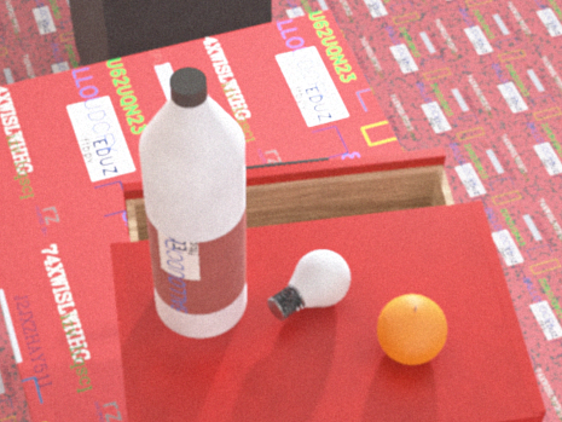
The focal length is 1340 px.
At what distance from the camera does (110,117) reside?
6.866 ft

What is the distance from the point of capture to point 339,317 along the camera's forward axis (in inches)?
51.02

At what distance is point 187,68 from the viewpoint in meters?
1.066

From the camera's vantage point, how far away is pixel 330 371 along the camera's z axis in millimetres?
1259

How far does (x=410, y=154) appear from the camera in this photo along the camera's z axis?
1440 mm

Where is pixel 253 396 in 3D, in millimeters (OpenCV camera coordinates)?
(-26, 171, 1242)

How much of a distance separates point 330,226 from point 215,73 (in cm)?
84.1

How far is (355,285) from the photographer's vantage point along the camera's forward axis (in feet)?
4.325

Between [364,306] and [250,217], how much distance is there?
0.690 feet

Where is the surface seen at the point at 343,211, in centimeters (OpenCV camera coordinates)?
(6.9, 0.0, 147.6)

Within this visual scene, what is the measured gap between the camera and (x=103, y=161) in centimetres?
204.0

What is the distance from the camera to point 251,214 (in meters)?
1.455

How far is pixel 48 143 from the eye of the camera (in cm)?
206.0

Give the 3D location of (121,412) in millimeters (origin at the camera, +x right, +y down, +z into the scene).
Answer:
(-211, 268, 1780)
